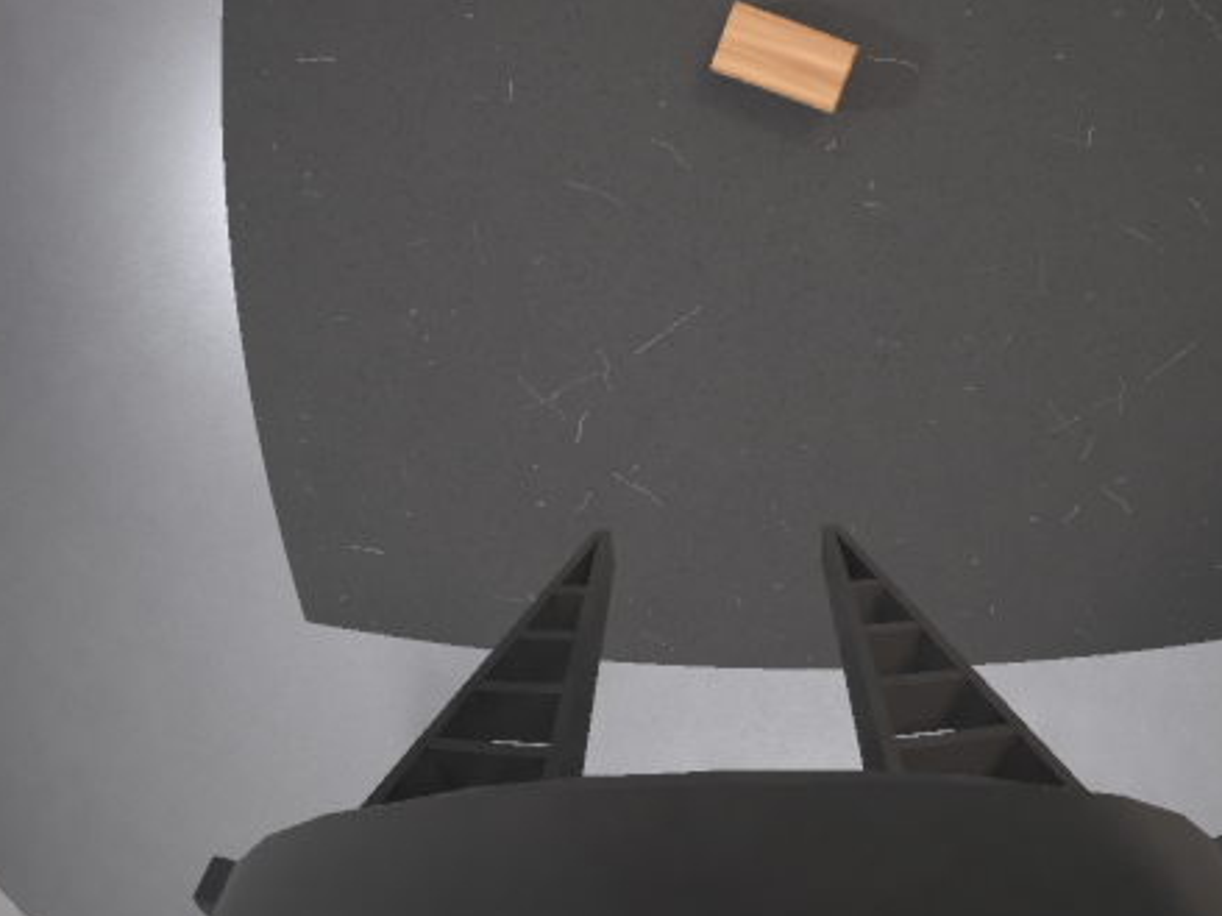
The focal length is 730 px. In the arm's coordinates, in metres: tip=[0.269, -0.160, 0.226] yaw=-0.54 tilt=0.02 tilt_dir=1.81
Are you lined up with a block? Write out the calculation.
Block: pixel (783, 57)
Where the gripper would land: (718, 293)
Error right in the image ≈ 0.022 m
Error up in the image ≈ 0.080 m
Image right, in the arm's axes = (cos(yaw), sin(yaw)) = (cos(-0.54), sin(-0.54)) = (0.858, -0.514)
Image up, in the arm's axes = (-sin(yaw), cos(yaw)) = (0.514, 0.858)
Move = error right · image right + error up · image up = 0.022 · (0.858, -0.514) + 0.080 · (0.514, 0.858) = (0.060, 0.057) m
Target = tip + move = (0.269, -0.160) + (0.060, 0.057) = (0.329, -0.103) m
Distance to move = √(0.060² + 0.057²) = 0.083 m
Lined up (within 0.02 m)? 0.083 ≥ 0.02, so no
